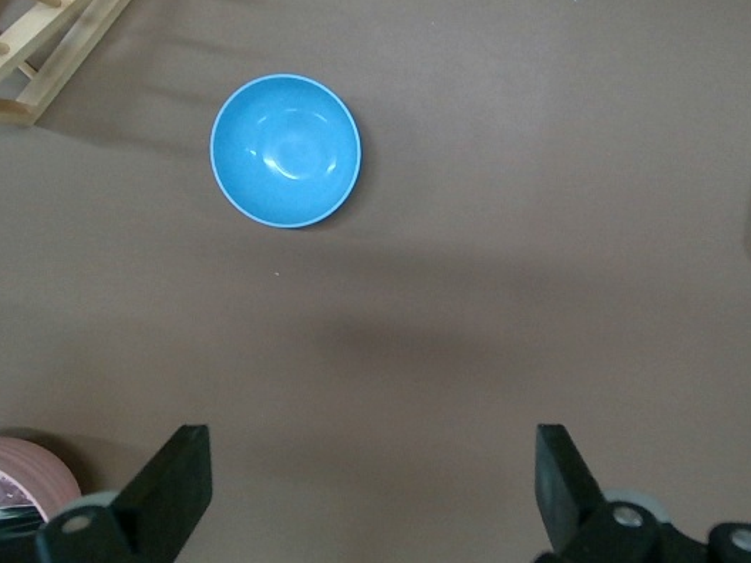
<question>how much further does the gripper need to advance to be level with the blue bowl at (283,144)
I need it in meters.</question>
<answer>approximately 0.367 meters</answer>
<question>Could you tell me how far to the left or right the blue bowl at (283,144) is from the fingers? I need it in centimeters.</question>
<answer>11.0 centimeters to the left</answer>
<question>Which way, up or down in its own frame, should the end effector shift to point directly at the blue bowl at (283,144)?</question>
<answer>up</answer>
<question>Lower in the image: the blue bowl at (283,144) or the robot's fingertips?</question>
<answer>the robot's fingertips</answer>
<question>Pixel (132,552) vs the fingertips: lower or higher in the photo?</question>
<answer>lower</answer>
